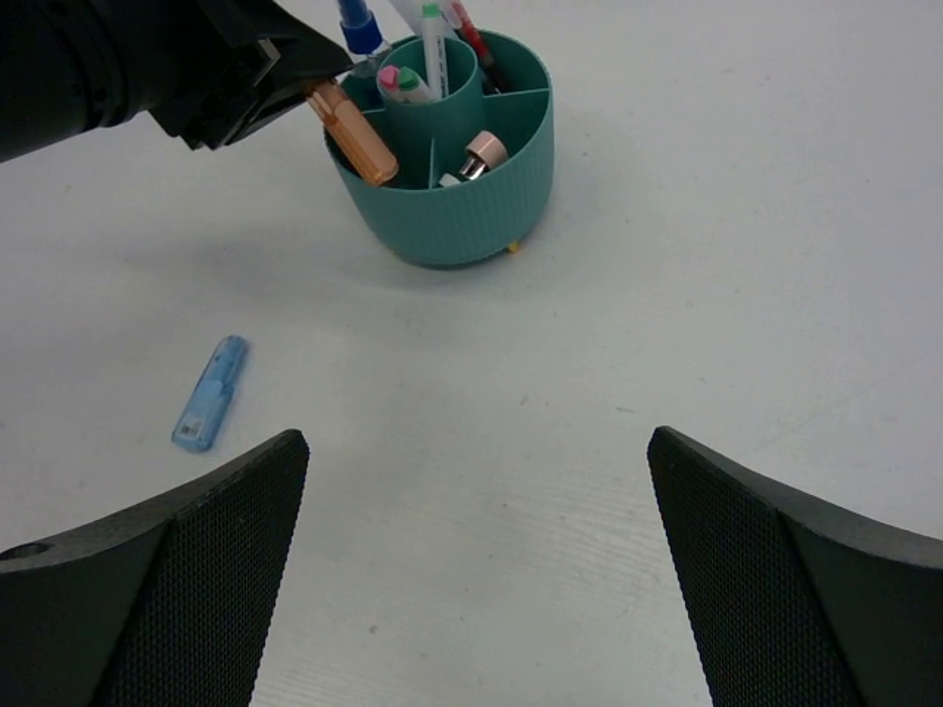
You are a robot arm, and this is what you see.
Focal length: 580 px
### If pixels are streamed from the bottom row upward, does the blue marker near <198, 426> arrive after the pink marker near <388, 77>? Return JSON.
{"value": "no"}

### In a selfie-style mirrored version of this photo, is the blue marker near <198, 426> on the right side? Return JSON.
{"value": "yes"}

### If a hook dragged the blue marker near <198, 426> horizontally until it lined up with the picture's centre, would it move left or right? Return JSON.
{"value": "right"}

